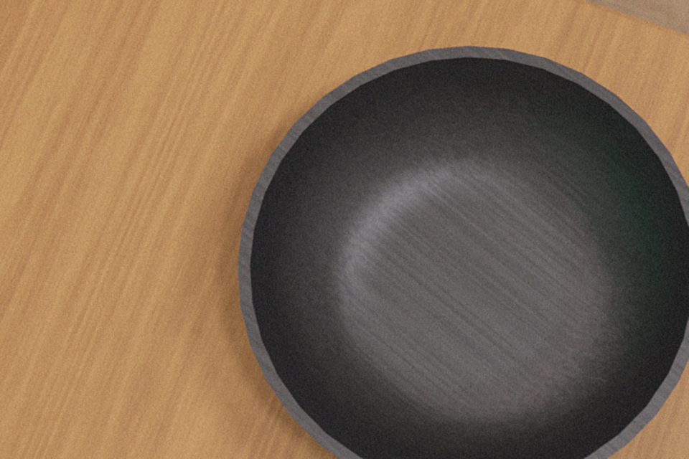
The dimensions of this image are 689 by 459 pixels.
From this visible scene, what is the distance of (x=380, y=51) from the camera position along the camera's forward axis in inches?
18.32

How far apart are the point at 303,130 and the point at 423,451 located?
8.4 centimetres

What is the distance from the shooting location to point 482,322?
441 millimetres

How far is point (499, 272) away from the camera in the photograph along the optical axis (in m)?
0.44

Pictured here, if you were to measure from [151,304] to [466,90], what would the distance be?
99 millimetres

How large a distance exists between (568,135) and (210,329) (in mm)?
105

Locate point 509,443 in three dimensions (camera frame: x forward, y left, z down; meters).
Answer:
(0.424, -0.041, 0.053)

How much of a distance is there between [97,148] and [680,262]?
15.7 cm

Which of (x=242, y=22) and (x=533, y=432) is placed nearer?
(x=533, y=432)

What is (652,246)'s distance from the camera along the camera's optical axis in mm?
430

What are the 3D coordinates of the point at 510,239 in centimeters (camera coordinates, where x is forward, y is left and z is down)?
(44.6, -4.3, 0.3)

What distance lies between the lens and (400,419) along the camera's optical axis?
1.409 feet

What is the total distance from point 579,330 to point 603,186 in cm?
3.7

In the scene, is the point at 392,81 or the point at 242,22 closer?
the point at 392,81

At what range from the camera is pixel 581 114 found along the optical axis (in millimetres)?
434

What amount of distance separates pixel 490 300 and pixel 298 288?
5.0 cm

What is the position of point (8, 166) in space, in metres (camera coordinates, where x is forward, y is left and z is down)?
(0.462, 0.090, -0.017)

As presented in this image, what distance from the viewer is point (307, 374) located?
1.394 feet

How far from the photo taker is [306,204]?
0.44 meters

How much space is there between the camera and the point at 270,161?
16.79 inches

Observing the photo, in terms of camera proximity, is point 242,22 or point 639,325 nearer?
point 639,325
